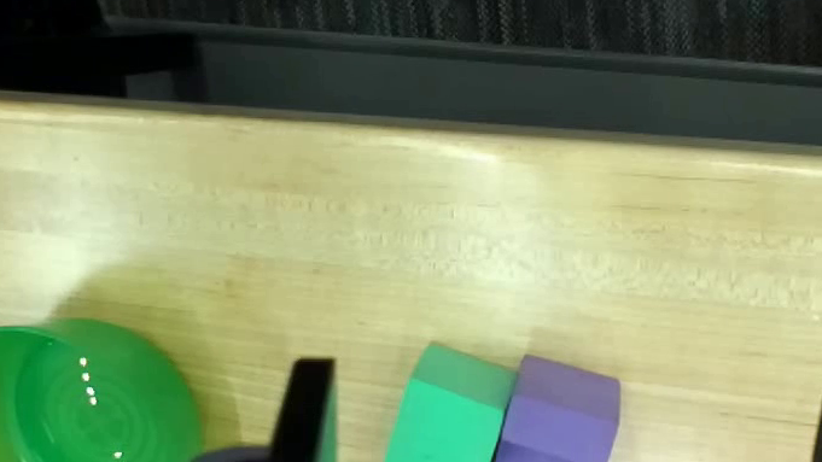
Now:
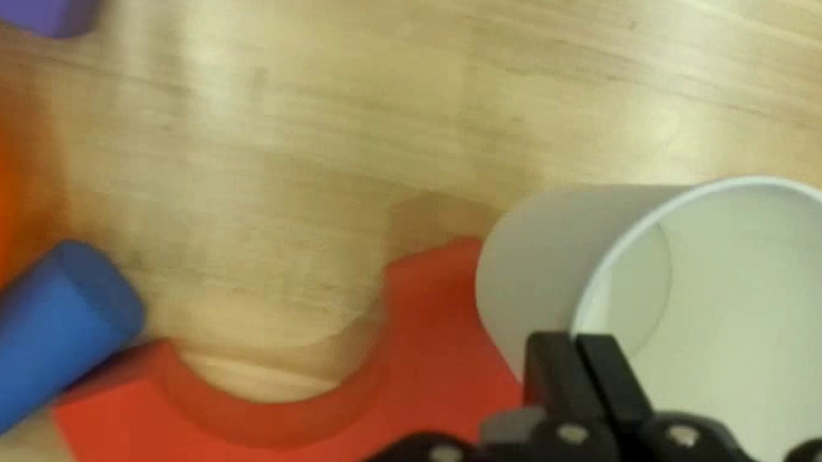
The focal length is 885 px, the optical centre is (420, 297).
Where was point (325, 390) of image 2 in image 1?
out of view
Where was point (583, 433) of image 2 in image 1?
on the gripper
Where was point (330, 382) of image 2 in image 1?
out of view
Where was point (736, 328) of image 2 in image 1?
out of view
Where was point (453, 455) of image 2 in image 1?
on the gripper
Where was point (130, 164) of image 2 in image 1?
out of view
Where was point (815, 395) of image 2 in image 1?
out of view
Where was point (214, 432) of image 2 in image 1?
out of view
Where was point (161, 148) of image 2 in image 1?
out of view
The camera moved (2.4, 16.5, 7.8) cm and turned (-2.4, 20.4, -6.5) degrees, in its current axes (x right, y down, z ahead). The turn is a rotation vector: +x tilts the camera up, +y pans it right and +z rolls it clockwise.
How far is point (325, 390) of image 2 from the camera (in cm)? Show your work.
Match in image 1: out of view, so can't triangulate
Depth by eye ≈ 32.7 cm
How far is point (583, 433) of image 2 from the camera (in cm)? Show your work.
Match in image 1: it moves with the camera, so can't triangulate
Depth by eye ≈ 12.6 cm
